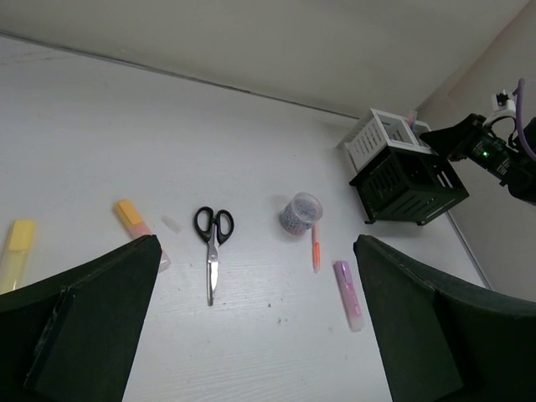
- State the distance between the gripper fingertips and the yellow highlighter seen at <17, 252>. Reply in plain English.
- The separation between the fingertips and the yellow highlighter seen at <17, 252> measures 36.8 cm.
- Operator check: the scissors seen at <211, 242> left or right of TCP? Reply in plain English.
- In this image, the scissors seen at <211, 242> sit on the gripper's left.
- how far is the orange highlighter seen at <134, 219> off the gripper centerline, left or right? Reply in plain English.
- To be in line with the orange highlighter seen at <134, 219>, the fingertips should slide 18.3 cm to the left.
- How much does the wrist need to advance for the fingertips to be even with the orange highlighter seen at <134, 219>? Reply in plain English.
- The fingertips would draw level with the orange highlighter seen at <134, 219> after a forward move of 19.1 cm.
